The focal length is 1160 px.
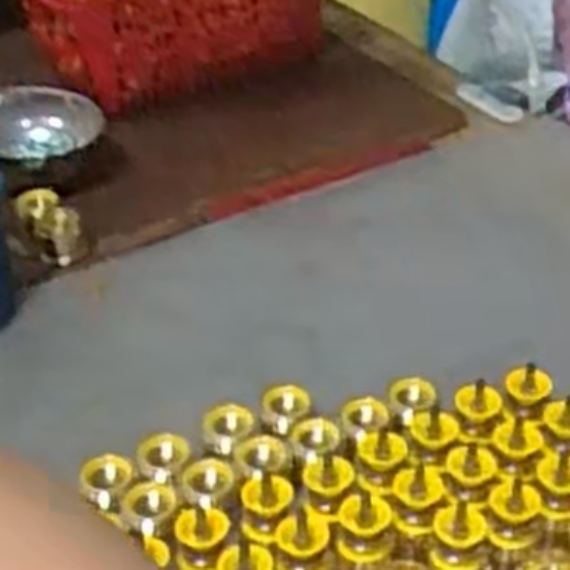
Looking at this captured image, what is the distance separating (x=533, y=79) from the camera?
1.022 m

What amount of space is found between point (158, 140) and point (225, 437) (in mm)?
373

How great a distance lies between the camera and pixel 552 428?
0.589 metres

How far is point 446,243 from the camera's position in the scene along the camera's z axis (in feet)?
2.579

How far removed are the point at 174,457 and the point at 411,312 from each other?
210mm

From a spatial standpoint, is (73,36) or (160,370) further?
(73,36)

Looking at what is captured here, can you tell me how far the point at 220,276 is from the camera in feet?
2.594

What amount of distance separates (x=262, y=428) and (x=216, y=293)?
0.172m

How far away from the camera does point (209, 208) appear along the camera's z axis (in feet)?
2.805

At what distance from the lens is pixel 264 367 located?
2.467 feet

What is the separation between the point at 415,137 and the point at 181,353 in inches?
12.52

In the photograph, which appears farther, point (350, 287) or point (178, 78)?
point (178, 78)

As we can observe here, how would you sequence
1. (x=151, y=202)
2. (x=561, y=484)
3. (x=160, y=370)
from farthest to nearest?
(x=151, y=202), (x=160, y=370), (x=561, y=484)

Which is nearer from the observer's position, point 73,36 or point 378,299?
point 378,299

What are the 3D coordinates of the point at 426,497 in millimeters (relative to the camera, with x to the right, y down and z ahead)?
(68, 103, 553)

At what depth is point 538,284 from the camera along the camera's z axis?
0.736m

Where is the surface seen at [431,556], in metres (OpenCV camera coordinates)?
(0.069, 0.129, 0.542)

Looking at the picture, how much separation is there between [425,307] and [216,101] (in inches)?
11.47

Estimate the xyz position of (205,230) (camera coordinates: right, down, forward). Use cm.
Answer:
(-5.6, -3.8, 82.9)

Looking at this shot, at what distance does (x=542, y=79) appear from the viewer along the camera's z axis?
1.021m

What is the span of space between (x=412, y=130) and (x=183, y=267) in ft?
0.871

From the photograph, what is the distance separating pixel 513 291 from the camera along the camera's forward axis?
2.422 ft

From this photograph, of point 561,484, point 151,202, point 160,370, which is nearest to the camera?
point 561,484
